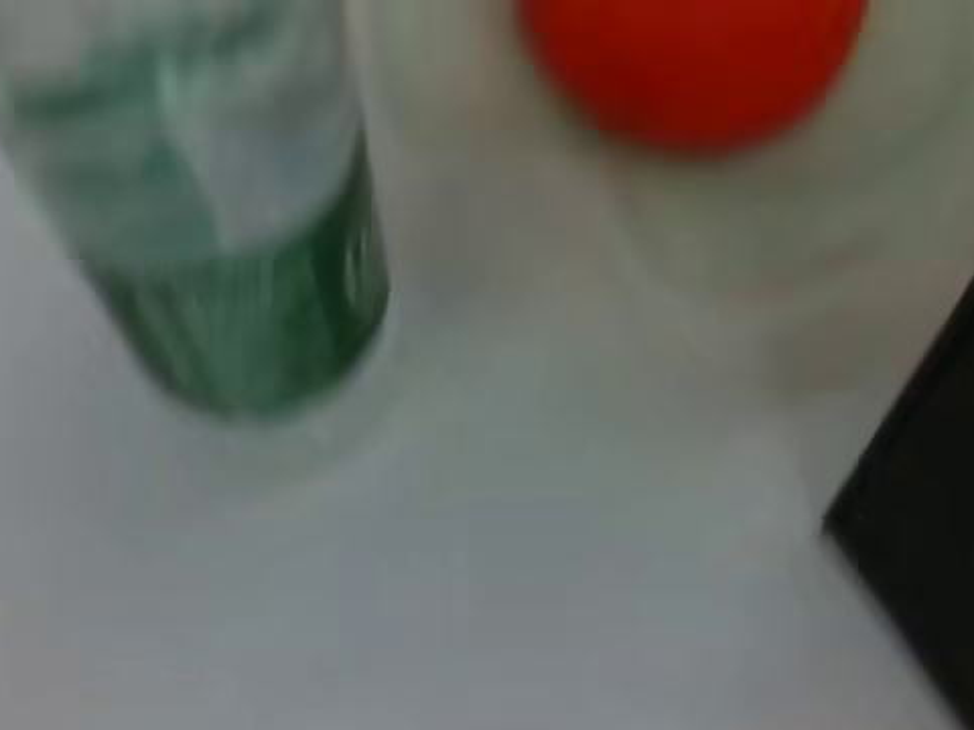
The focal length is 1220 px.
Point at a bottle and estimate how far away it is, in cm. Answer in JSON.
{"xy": [181, 132], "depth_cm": 19.4}
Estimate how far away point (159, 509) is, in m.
0.294
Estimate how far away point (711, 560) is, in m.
0.285
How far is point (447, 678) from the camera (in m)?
0.278
